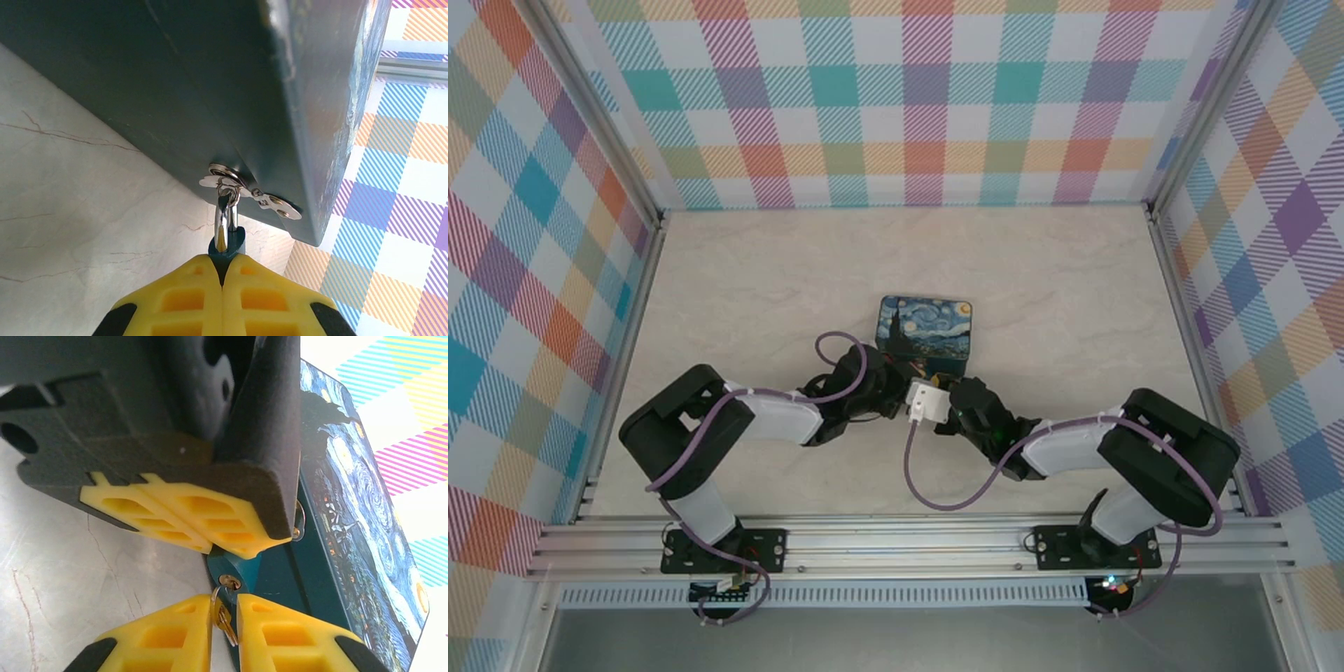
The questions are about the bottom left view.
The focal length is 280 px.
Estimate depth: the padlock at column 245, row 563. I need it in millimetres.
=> 100
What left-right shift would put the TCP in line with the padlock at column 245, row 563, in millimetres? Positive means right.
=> +7
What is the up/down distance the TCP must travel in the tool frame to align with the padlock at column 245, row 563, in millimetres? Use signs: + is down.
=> -9
